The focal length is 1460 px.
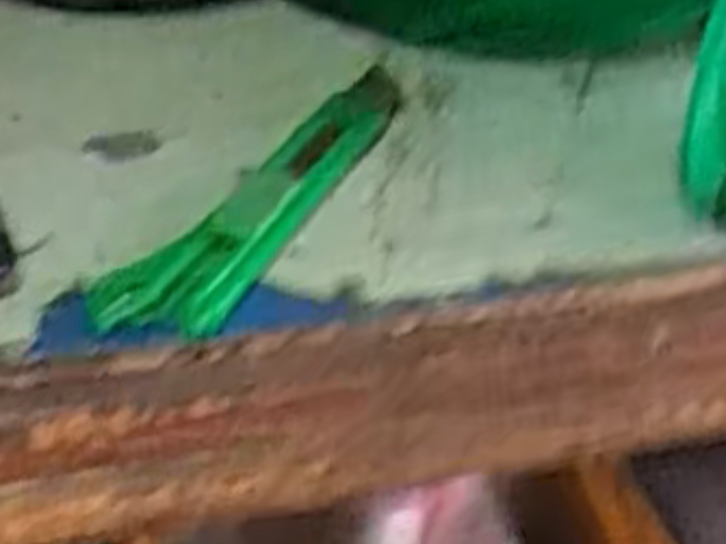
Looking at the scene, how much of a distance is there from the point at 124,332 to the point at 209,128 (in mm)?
95

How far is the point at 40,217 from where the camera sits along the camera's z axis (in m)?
0.44

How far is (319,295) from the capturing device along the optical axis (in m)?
0.43

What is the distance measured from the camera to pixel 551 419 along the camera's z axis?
1.435 feet

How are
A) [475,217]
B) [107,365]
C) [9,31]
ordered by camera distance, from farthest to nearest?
[9,31] → [475,217] → [107,365]

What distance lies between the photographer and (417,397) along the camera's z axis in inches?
16.64

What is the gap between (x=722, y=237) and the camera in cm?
45.9

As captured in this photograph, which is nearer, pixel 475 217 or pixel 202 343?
pixel 202 343

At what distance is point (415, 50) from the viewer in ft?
1.71

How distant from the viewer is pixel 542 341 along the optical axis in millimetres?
437

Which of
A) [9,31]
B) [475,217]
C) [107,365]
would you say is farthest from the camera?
[9,31]

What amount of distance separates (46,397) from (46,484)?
0.02 m

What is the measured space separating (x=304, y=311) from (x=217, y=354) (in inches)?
1.16

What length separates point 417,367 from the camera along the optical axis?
0.42 m

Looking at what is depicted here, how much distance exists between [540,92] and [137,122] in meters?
0.14

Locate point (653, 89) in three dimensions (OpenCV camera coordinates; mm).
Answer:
(101, -64, 512)

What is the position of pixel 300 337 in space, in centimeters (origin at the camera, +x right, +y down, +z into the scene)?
(-1.8, 1.9, 42.0)

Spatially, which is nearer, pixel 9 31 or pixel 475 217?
pixel 475 217

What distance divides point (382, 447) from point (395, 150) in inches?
4.26

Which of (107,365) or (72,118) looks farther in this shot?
(72,118)

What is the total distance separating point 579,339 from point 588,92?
0.11 m

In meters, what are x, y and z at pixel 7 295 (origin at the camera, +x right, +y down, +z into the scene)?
(-0.101, 0.007, 0.410)

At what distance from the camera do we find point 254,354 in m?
0.41
